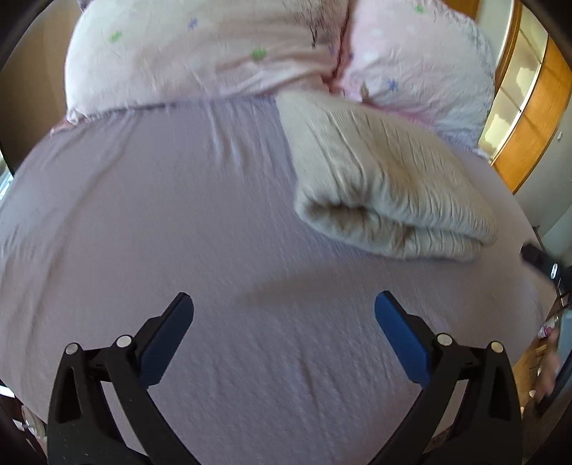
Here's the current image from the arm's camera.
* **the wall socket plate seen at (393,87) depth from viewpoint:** not visible
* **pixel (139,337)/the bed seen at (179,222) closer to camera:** pixel (139,337)
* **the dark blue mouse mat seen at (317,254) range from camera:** dark blue mouse mat not visible
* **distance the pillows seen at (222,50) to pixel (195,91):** 0.076 metres
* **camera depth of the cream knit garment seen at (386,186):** 0.117 metres
